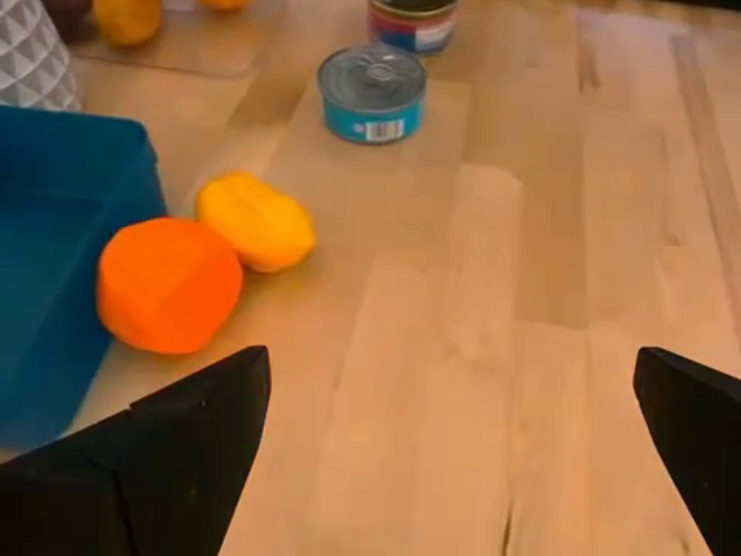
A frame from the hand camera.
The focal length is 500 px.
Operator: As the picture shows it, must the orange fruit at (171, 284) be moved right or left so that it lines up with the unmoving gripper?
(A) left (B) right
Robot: (B)
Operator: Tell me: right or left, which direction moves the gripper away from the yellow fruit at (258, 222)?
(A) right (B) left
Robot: (A)
